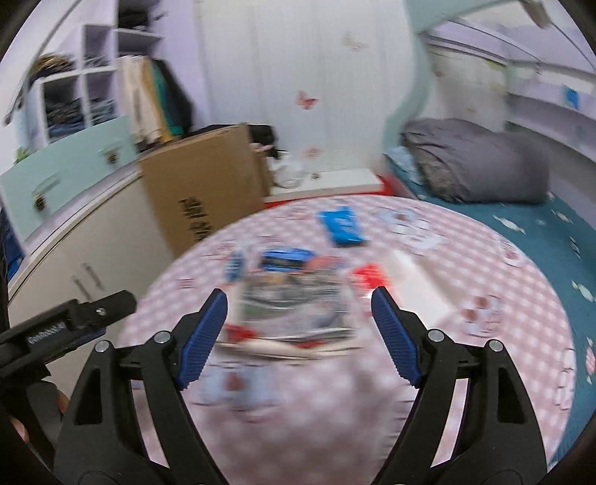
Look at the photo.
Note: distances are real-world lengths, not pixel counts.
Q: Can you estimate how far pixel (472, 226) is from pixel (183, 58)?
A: about 1657 mm
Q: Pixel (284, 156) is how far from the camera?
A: about 1319 mm
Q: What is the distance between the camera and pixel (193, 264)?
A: about 316 mm
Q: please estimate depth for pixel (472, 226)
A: about 290 mm
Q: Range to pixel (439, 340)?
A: about 67 mm
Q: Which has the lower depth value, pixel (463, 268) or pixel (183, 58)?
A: pixel (463, 268)
